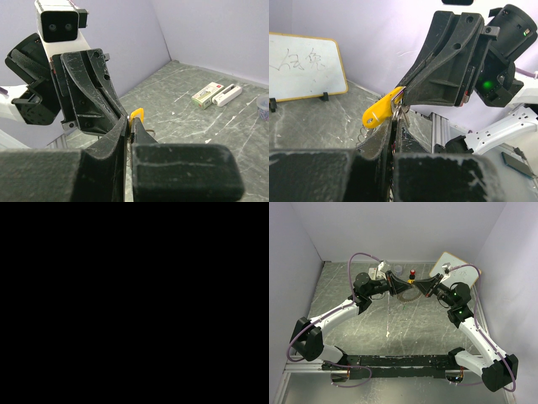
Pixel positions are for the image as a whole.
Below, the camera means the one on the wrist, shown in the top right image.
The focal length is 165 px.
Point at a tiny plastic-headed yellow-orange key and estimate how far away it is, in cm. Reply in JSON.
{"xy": [378, 115], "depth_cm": 13.1}
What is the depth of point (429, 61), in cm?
16.5
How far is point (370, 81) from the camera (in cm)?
76.0
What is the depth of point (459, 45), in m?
0.165
